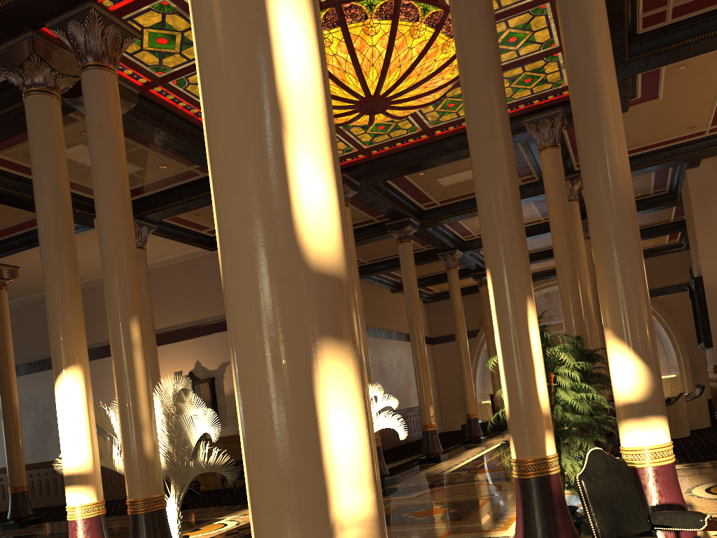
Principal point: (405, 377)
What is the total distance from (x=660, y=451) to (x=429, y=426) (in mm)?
10229

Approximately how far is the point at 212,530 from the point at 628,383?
6.95m

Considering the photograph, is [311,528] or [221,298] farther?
[221,298]

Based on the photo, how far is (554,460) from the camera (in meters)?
4.68

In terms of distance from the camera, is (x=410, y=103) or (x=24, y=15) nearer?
(x=24, y=15)

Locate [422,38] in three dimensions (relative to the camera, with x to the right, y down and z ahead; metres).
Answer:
(0.14, -4.15, 7.46)

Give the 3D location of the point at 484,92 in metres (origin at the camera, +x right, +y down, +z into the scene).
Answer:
(0.58, -2.23, 4.77)

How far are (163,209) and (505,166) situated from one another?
9139 millimetres

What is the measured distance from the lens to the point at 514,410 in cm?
472

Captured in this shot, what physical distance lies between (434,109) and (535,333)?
261 inches

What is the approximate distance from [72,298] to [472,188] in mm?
9778

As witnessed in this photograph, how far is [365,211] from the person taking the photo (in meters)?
14.7

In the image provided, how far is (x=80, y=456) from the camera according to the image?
636 centimetres

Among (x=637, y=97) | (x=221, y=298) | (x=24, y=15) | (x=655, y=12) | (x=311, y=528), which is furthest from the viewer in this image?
(x=221, y=298)

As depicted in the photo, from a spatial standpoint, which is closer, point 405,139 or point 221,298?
point 405,139

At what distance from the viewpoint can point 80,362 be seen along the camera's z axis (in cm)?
647

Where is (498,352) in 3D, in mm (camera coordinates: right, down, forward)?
(726, -197, 4837)

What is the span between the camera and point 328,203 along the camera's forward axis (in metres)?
1.56

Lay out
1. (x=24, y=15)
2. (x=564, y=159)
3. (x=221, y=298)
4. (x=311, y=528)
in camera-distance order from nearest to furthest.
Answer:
(x=311, y=528) → (x=24, y=15) → (x=564, y=159) → (x=221, y=298)

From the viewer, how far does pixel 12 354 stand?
13734mm

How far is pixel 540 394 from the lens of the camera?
15.4ft

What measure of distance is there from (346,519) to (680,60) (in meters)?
9.90

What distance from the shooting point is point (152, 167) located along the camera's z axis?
418 inches
